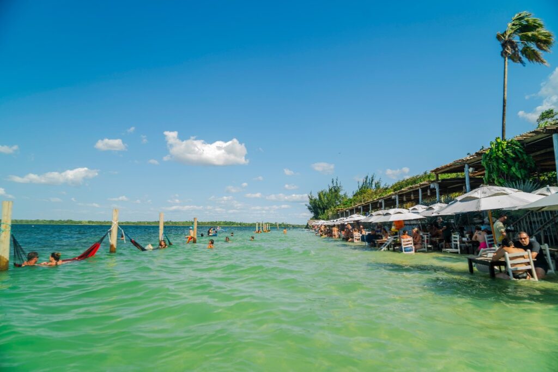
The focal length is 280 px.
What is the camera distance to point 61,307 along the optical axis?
19.3 feet

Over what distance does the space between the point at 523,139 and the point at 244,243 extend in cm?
2178

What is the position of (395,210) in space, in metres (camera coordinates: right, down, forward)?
(5.84, 1.22, 13.91)

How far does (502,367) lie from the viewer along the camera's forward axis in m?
2.95

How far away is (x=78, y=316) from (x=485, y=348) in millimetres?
6542

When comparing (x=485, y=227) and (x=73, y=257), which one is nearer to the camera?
(x=485, y=227)

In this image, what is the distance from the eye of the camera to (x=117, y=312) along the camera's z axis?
5387 mm

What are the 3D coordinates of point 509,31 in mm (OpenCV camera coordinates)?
(14275, -9579, 17188)

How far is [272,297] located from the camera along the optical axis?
6.13 m

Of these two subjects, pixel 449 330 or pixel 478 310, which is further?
pixel 478 310

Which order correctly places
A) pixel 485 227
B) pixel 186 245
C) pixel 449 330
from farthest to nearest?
pixel 186 245, pixel 485 227, pixel 449 330

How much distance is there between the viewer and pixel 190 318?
4902 millimetres

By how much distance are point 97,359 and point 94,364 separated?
5.0 inches

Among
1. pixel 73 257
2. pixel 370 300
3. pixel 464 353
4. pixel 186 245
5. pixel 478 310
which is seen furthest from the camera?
pixel 186 245

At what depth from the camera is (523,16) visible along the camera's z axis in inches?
662

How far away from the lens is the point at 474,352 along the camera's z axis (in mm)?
3293

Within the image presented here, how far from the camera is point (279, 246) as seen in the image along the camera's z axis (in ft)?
70.0

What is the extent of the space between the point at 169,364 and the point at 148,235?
5003 centimetres

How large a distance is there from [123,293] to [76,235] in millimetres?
49901

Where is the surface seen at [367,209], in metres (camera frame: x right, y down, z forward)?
(10.78, 2.89, 33.75)

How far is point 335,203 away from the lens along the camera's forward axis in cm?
5994

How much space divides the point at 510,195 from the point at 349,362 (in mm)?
6854

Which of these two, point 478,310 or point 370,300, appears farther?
point 370,300
